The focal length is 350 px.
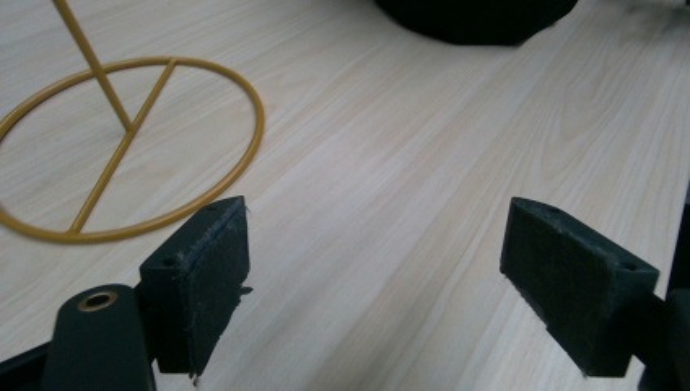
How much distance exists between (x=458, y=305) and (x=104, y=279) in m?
0.163

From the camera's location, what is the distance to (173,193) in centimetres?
19.5

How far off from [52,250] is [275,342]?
0.396 feet

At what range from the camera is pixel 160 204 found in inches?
7.47

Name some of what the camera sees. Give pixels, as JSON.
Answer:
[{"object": "round base ring", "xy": [122, 147]}]

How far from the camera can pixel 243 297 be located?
15.9 centimetres

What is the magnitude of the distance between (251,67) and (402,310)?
0.210 meters

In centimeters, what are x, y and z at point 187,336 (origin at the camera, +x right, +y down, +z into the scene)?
(-3.0, 2.7, 6.7)

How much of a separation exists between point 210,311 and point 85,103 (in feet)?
0.774

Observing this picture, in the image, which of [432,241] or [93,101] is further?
[93,101]

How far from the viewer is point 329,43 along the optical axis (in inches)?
11.59

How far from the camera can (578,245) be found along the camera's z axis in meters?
0.072

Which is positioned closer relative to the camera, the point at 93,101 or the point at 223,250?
the point at 223,250

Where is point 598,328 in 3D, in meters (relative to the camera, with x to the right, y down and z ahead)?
(0.048, 0.025, 0.067)

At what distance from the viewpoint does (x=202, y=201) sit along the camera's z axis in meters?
0.190

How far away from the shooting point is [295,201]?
0.193 meters

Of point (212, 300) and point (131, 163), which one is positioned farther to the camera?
point (131, 163)

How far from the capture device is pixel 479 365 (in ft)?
0.476
